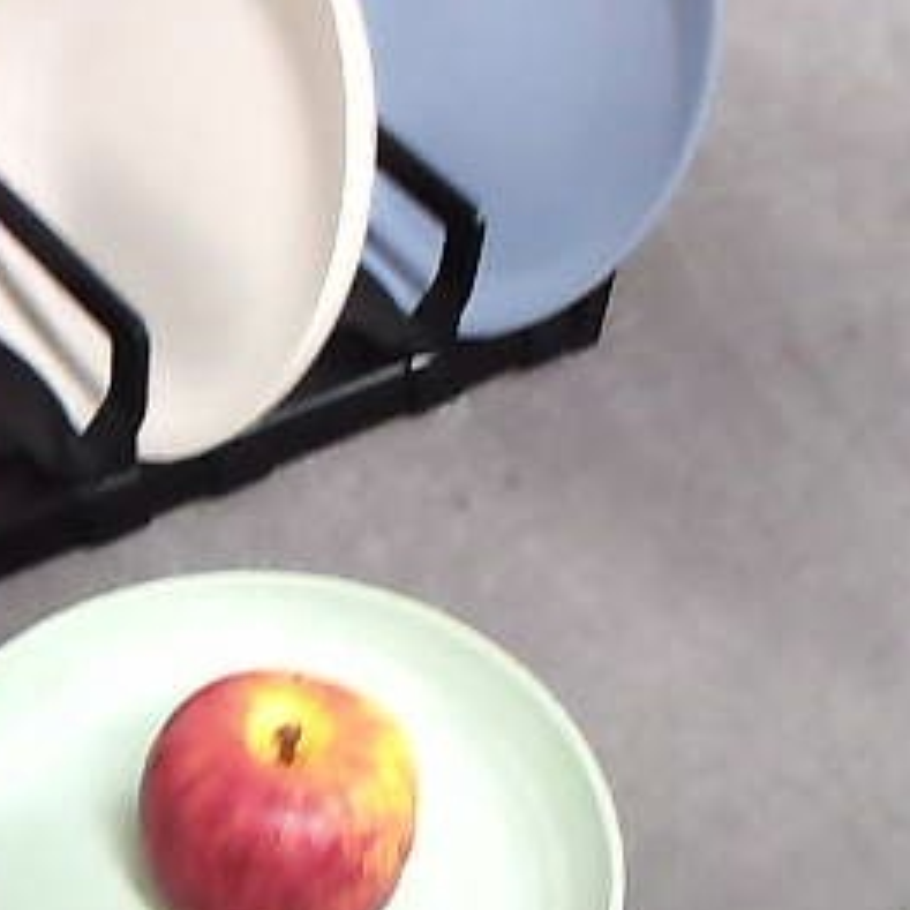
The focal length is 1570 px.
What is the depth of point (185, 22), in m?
0.510
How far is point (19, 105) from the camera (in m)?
0.542
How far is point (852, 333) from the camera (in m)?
0.679
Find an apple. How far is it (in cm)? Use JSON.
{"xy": [278, 776], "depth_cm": 39.3}
